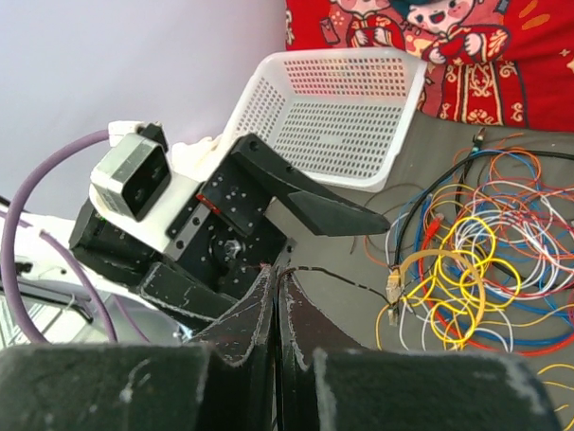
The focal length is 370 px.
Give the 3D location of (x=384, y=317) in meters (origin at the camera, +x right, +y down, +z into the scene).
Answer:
(0.148, 0.156, 0.562)

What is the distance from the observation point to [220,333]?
0.081m

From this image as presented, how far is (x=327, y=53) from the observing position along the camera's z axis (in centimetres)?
70.2

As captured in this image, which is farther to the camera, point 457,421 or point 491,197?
point 491,197

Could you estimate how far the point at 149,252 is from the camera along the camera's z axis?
0.927 ft

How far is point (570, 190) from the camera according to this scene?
0.517 metres

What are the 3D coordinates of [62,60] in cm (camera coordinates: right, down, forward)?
(-36.3, -25.1, 59.8)

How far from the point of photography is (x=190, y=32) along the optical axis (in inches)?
27.99

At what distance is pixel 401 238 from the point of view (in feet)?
1.960

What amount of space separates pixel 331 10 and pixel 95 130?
483 millimetres

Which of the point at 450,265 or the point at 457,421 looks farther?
the point at 450,265

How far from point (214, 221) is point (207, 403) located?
23.5 cm

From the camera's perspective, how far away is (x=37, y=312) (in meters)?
0.936

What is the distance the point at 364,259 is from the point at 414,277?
0.283 feet

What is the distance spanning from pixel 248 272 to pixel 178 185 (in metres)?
0.078

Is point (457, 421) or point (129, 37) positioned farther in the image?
point (129, 37)

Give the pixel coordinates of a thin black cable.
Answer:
(363, 287)

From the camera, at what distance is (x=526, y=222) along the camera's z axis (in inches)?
20.49
